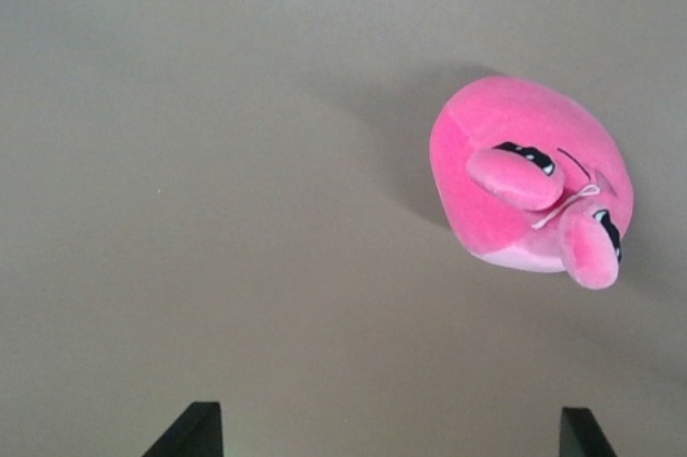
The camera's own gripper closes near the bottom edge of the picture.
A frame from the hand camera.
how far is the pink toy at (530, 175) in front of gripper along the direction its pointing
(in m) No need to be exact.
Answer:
Still 0.19 m.
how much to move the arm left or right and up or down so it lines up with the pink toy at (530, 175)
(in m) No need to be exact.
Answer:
0.07 m right and 0.08 m up.
